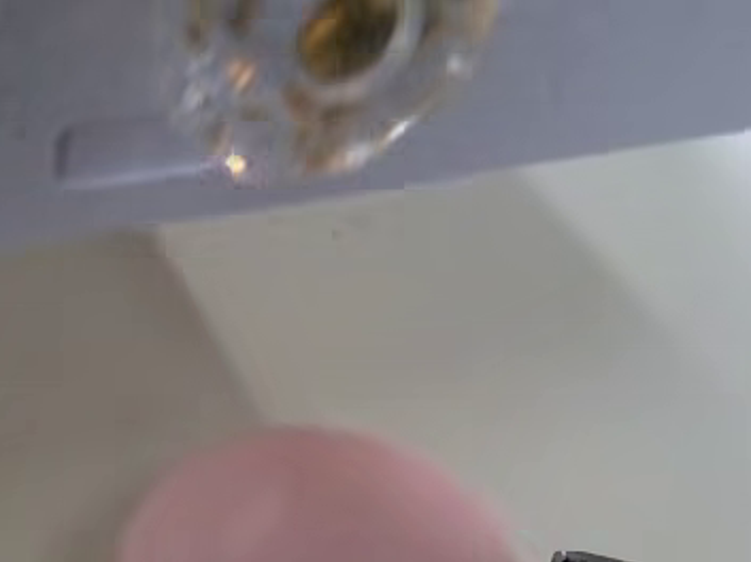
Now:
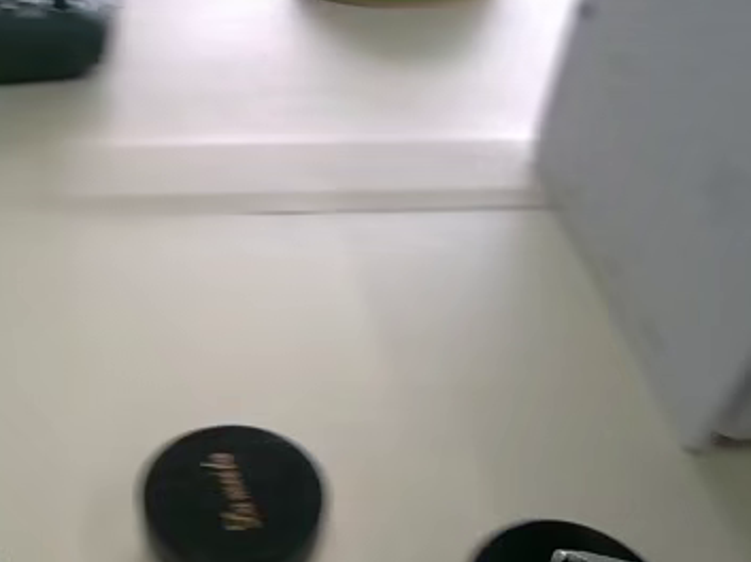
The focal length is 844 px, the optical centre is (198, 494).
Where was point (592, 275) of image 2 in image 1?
out of view
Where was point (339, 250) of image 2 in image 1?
out of view
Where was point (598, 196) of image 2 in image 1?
out of view
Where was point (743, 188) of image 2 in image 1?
out of view
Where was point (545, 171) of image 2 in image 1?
out of view
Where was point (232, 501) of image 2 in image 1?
out of view
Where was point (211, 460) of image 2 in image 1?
out of view
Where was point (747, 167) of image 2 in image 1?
out of view
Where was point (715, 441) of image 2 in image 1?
out of view
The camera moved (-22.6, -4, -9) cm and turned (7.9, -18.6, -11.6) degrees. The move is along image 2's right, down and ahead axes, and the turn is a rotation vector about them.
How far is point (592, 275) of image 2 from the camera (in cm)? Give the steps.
Same point in image 1: out of view, so can't triangulate
Estimated depth ≈ 33.4 cm
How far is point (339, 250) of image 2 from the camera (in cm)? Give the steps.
Same point in image 1: out of view, so can't triangulate
Estimated depth ≈ 34.9 cm
